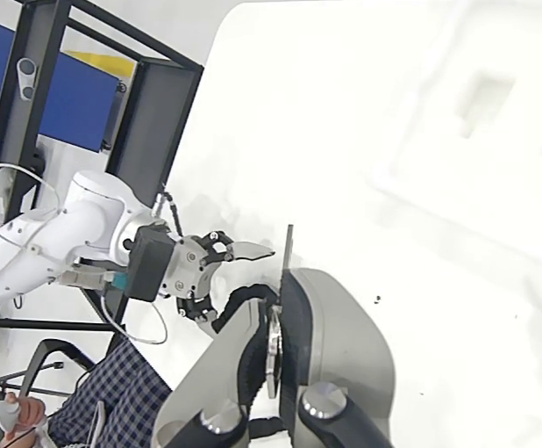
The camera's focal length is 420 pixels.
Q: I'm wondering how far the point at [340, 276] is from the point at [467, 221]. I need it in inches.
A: ~6.3 inches
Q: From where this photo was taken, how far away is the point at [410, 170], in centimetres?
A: ~40.9 centimetres
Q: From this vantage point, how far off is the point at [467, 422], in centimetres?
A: ~34.7 centimetres
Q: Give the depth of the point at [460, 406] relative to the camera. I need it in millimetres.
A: ~355 millimetres
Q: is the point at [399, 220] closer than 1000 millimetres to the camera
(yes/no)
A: Yes
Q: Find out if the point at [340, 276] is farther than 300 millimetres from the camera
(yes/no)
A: Yes
